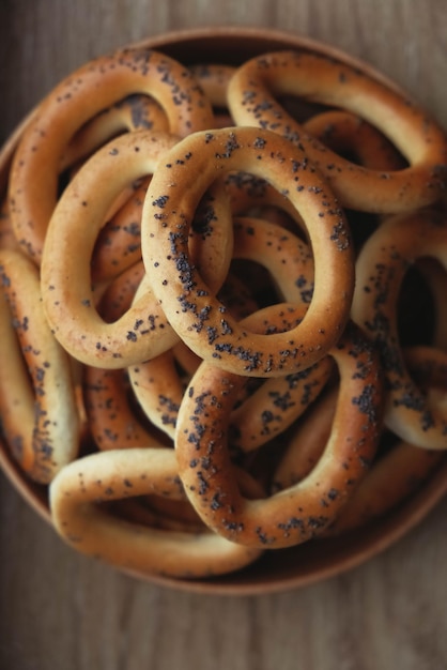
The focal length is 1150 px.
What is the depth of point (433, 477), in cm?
43.3
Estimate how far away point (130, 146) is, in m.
0.38
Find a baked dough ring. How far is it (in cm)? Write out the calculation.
Position in the image: (193, 288)
Opposite edges: (197, 134), (291, 371)
Size in pixels = sqrt((291 - 197)^2 + (371 - 134)^2) = 255 px
Physical size ≈ 7.8 cm
Depth = focal length * physical size / size in pixels = 1150 * 7.8 / 255 = 35.2 cm
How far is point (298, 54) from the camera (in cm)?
41.9
